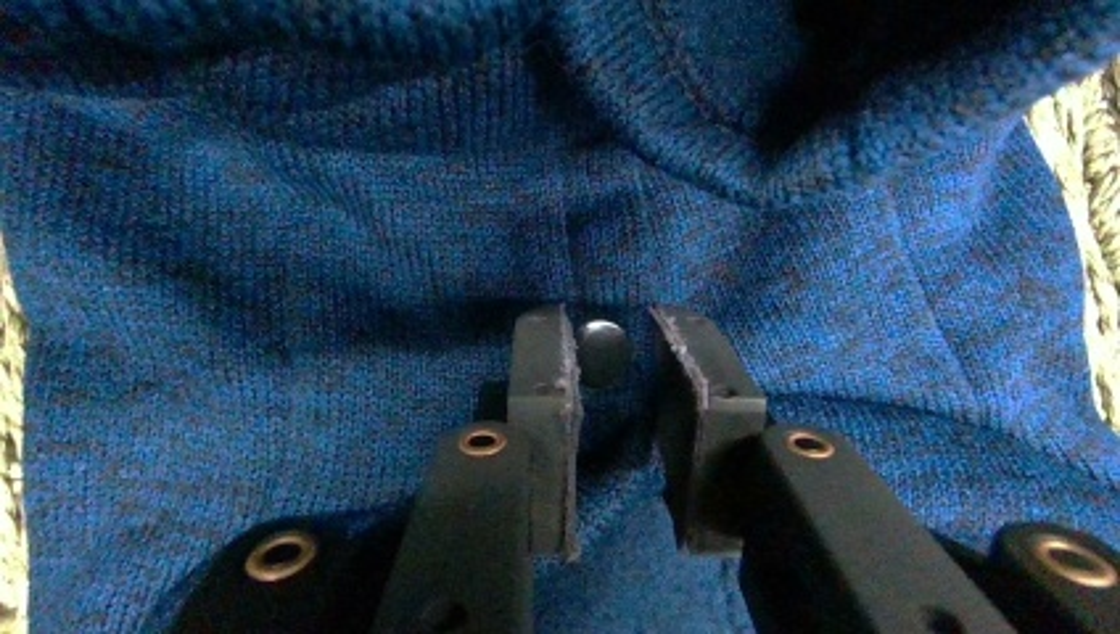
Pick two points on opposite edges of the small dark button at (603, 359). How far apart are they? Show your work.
Physical size: about 1.3 cm
Opposite edges: (603, 320), (603, 387)
Size in pixels = 387 - 320 = 67 px
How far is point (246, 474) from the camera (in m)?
0.095
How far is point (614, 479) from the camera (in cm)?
10.2
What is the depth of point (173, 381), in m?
0.094
